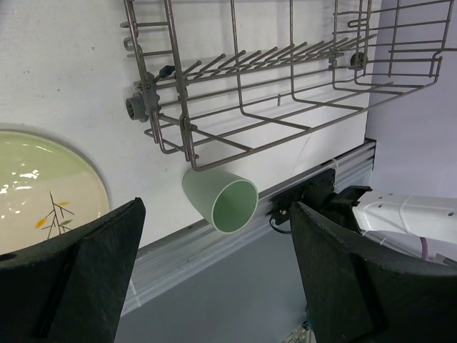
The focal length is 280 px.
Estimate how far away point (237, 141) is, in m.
0.473
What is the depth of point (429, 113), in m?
0.633
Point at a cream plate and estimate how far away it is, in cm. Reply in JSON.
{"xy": [53, 193], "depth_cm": 32.2}
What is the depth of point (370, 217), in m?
0.480
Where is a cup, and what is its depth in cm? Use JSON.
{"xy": [237, 193], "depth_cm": 41.0}
